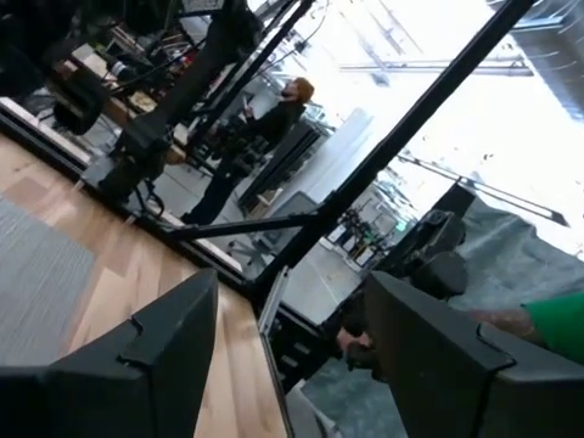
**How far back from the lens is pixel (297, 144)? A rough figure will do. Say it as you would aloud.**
four thousand three hundred one millimetres

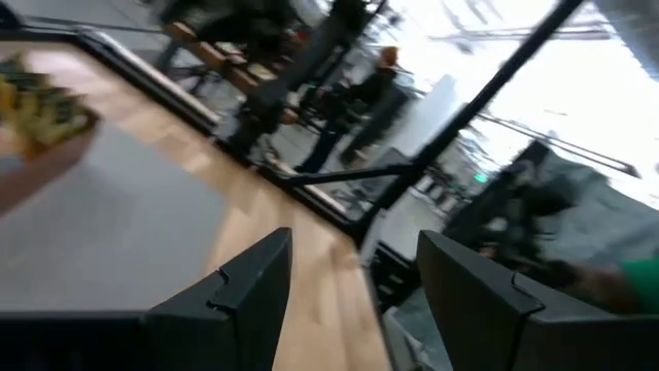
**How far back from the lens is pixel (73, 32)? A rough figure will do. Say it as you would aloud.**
six hundred forty millimetres

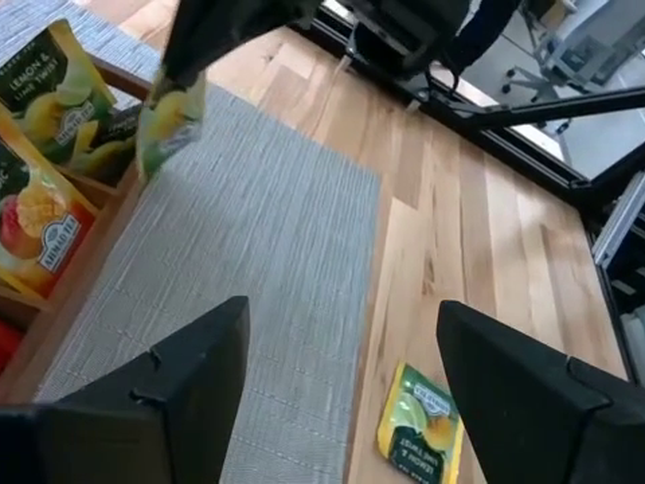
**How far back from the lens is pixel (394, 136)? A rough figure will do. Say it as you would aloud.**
five hundred thirty-six millimetres

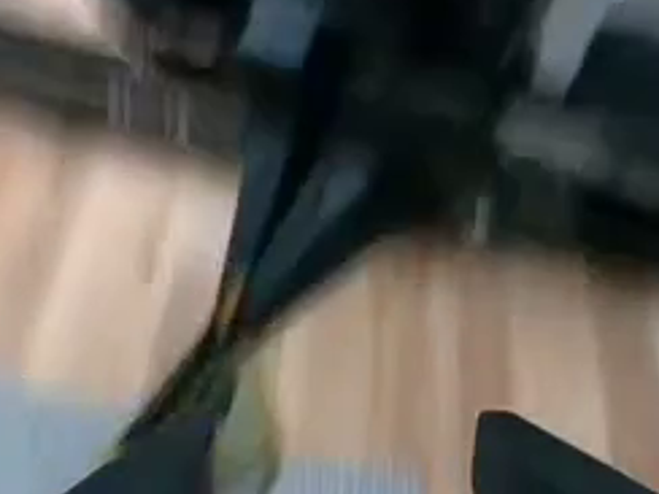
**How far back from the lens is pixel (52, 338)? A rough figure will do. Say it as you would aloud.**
four hundred thirteen millimetres

